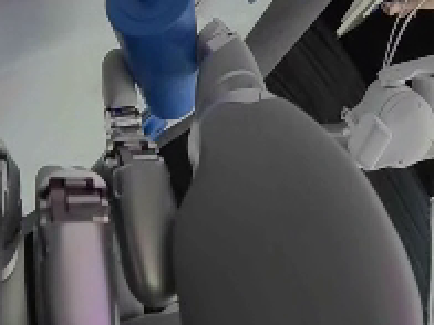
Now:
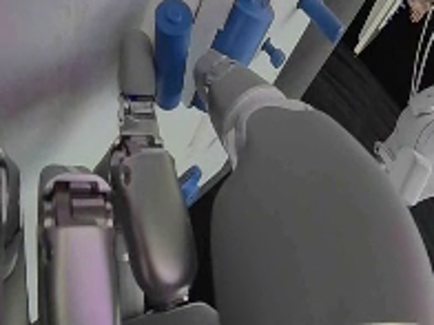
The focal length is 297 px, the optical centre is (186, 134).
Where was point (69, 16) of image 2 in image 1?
out of view
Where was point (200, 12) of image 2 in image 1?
out of view
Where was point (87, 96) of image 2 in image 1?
out of view
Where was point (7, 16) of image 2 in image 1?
out of view
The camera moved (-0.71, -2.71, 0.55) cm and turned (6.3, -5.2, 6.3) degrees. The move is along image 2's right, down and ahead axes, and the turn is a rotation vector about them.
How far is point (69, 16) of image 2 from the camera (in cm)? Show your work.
Match in image 1: out of view, so can't triangulate
Depth ≈ 9.9 cm
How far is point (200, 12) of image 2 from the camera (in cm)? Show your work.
Match in image 1: out of view, so can't triangulate
Depth ≈ 13.4 cm
